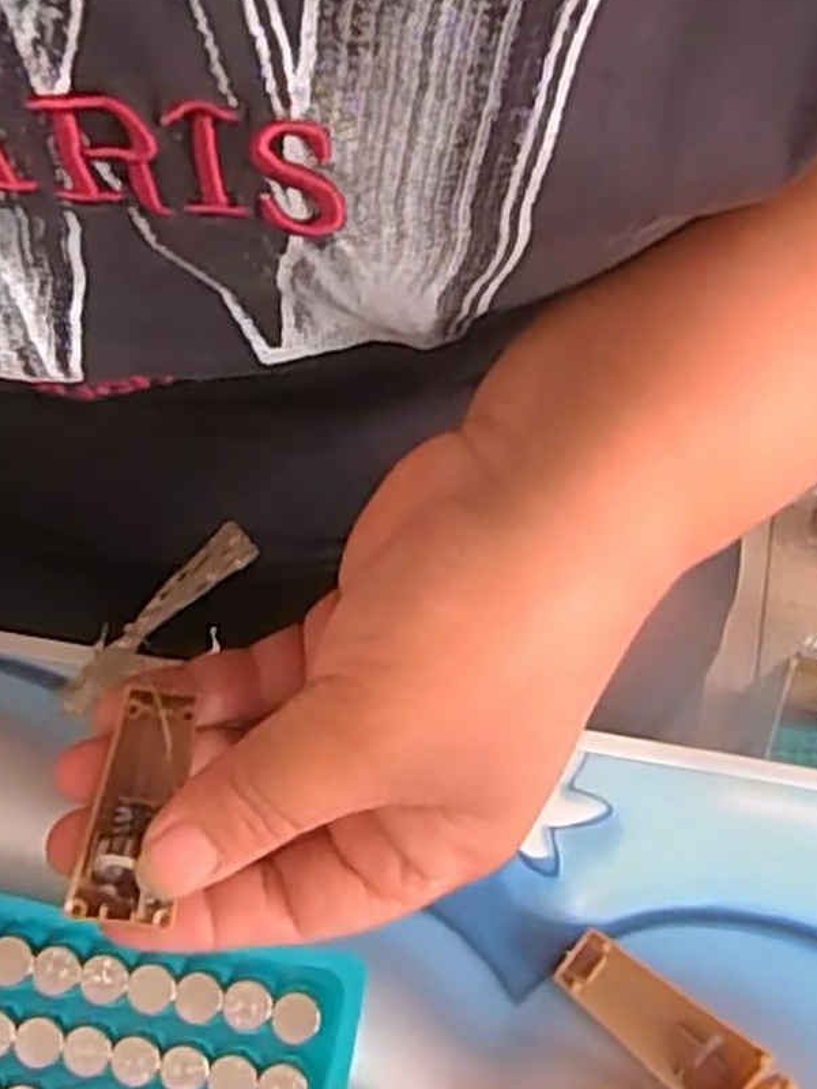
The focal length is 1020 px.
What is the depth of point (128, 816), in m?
0.21
